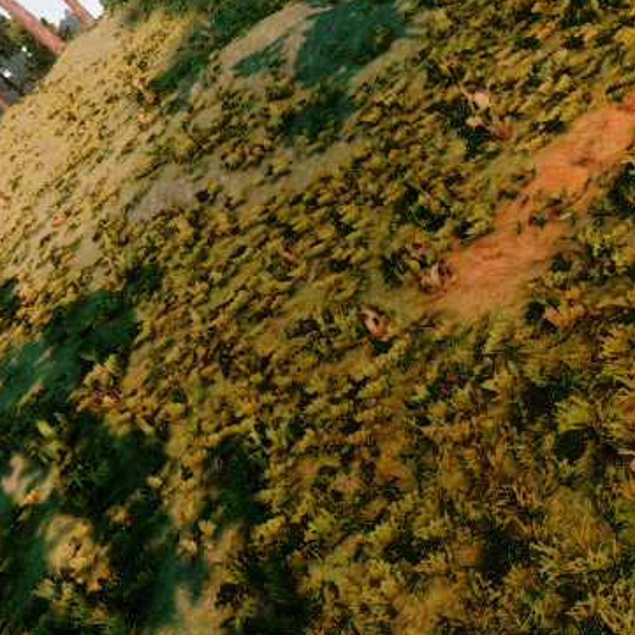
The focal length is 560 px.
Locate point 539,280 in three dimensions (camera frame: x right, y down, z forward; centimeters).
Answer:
(205, -35, 562)

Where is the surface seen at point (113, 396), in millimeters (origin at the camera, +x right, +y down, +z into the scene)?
(-2913, 1122, 7675)

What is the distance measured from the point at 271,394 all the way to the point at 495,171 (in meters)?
4.05

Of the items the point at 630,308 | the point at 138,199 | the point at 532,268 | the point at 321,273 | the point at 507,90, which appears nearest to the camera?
the point at 630,308

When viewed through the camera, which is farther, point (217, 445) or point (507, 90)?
point (507, 90)

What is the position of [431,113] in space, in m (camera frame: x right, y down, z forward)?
(1.77, -3.27, 9.33)

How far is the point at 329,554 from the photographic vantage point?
4.77 meters

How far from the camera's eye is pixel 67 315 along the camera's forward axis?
9875 millimetres

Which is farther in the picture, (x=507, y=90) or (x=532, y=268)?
(x=507, y=90)

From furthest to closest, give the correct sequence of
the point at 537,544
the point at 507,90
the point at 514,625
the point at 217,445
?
the point at 507,90 → the point at 217,445 → the point at 537,544 → the point at 514,625

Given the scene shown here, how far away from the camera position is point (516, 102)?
8230 mm

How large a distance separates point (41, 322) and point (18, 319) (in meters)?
1.06

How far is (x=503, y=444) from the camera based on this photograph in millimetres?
4598

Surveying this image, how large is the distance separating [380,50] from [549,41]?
3608 millimetres

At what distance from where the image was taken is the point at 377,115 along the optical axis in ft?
32.8

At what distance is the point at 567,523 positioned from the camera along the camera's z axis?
3.88m

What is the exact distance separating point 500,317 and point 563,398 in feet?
4.44

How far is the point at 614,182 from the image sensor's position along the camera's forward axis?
5933 millimetres

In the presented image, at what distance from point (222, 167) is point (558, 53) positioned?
6120 millimetres

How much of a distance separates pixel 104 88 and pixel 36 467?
60.1 ft

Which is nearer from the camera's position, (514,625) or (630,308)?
(514,625)

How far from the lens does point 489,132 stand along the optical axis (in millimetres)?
7992

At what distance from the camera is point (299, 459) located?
18.6 ft
